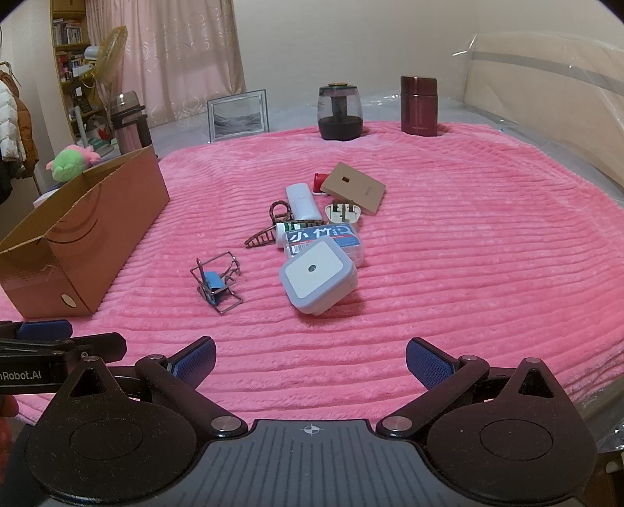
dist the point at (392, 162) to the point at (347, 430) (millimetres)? 590 mm
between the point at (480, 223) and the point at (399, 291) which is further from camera The point at (480, 223)
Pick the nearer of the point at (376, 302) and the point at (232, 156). The point at (376, 302)
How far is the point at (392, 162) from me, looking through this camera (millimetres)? 563 mm
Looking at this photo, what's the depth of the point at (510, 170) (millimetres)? 499 mm
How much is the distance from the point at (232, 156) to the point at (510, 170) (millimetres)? 661 mm
